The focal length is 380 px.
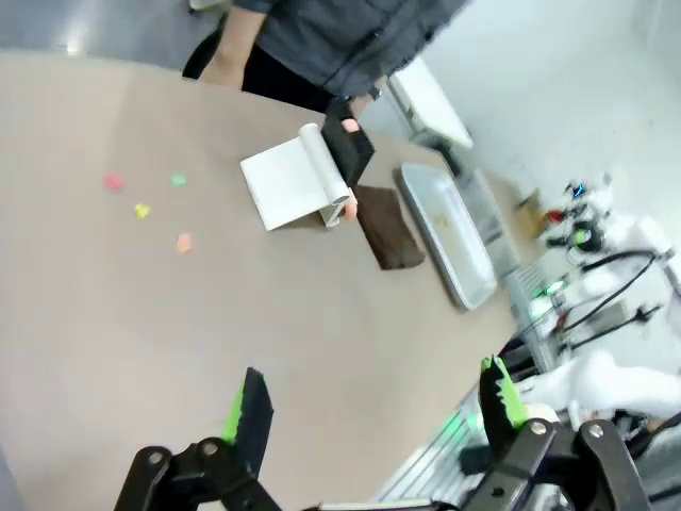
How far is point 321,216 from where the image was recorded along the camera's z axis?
1.851 ft

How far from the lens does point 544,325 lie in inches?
79.64

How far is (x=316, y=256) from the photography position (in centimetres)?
51.8

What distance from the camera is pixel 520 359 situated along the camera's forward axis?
6.939ft

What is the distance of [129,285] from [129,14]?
2.200 meters

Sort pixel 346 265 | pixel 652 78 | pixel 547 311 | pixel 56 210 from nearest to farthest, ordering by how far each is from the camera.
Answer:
pixel 56 210 < pixel 346 265 < pixel 547 311 < pixel 652 78

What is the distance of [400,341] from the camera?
590 millimetres

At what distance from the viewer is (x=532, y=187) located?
3734mm

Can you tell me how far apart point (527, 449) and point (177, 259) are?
0.350 m

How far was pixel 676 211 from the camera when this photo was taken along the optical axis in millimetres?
2727

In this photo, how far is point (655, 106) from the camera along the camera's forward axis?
8.794 feet

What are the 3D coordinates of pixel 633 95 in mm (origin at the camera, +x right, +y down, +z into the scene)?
(2884, -1818, 2807)

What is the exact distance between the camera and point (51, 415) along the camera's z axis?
0.686 feet

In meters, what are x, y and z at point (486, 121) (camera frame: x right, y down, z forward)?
(1.562, -1.727, 3.905)

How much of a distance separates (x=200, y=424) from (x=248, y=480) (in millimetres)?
256

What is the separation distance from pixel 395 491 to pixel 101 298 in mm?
570

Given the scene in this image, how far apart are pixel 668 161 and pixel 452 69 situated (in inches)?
92.13

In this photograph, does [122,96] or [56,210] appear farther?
[122,96]

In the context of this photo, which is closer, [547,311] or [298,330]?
[298,330]

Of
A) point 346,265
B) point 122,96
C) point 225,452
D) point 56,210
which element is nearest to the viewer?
point 225,452

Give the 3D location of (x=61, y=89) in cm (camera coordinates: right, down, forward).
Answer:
(-31.4, -20.3, 30.1)

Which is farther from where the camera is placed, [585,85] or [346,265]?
[585,85]

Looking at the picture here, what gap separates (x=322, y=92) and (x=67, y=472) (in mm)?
776
